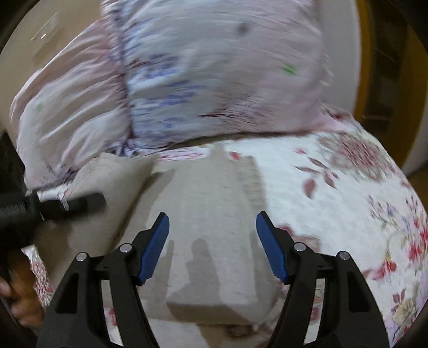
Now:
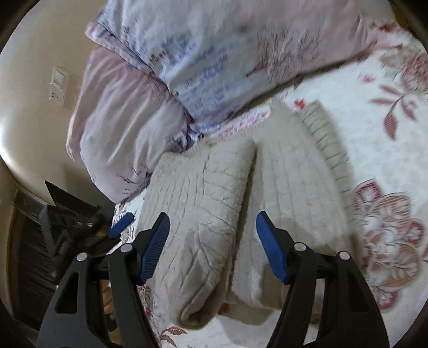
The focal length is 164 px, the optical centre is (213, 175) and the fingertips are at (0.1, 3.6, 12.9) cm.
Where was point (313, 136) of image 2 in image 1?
[242, 181]
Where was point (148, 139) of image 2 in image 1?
[88, 135]
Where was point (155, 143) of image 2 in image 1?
[91, 142]
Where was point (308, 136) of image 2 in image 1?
[237, 180]
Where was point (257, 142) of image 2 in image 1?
[189, 174]
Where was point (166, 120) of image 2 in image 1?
[111, 125]
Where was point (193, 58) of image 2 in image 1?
[166, 81]
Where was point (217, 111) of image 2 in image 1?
[161, 137]
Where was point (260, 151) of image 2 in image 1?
[191, 182]
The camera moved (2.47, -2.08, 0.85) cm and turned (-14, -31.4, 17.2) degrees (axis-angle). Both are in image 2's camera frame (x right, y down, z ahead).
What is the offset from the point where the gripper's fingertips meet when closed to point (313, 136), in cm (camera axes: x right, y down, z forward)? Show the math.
Match in image 1: (242, 181)
Lens distortion: too large to triangulate
Estimated depth ≈ 13.8 cm
Right of the camera ≈ 10.0 cm
Down from the camera ≈ -3.8 cm
Offset = (right, down, depth) - fingertips = (10.0, -3.8, 13.8) - (0.1, 3.6, 12.9) = (9.9, -7.4, 0.9) cm
Between the fingers? no
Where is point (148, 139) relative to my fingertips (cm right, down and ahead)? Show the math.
Match in image 1: (88, 135)
Lens distortion: too large to triangulate
Estimated depth ≈ 32.0 cm
Right of the camera ≈ -13.5 cm
Down from the camera ≈ -7.4 cm
Offset = (right, down, depth) - fingertips = (-13.5, -7.4, 32.0) - (0.1, 3.6, 12.9) = (-13.6, -11.0, 19.1) cm
Between the fingers? no
